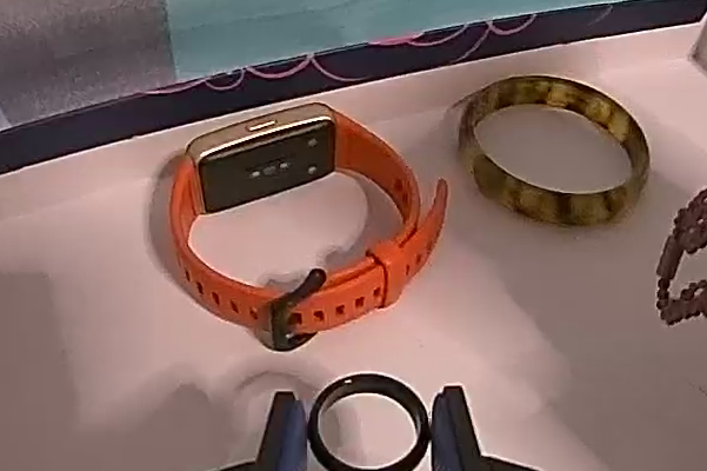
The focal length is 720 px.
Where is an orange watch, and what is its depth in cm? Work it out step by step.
Location: (297, 145)
Opposite edges: (185, 153), (401, 291)
Apparent size = √((401 - 185)² + (291 - 153)²) = 256 px
Real size ≈ 6.7 cm
Distance from the camera = focal length · real size / apparent size = 720 · 6.7 / 256 = 18.8 cm
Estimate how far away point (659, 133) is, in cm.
23.5
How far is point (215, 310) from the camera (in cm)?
17.7
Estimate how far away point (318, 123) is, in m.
0.197
